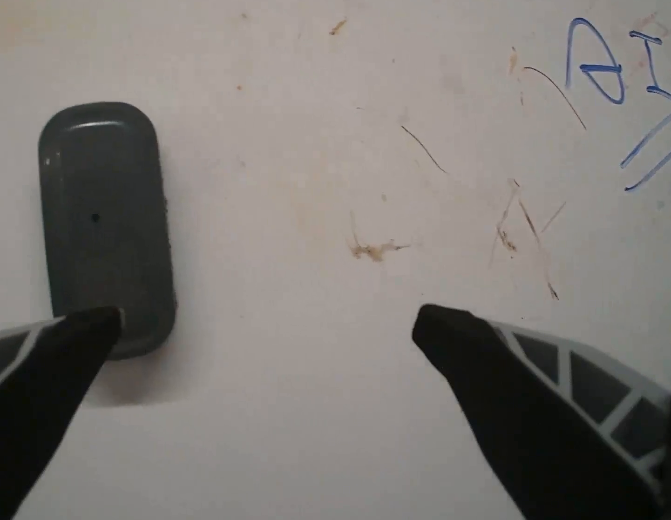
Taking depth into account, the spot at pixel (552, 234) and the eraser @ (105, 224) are 10.5 in apart.
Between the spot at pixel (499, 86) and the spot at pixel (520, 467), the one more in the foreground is the spot at pixel (520, 467).
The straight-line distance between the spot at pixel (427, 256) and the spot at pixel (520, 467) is 8.0 in.
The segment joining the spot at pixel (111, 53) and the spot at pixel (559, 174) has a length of 11.4 in.
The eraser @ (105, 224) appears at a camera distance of 8.3 in.
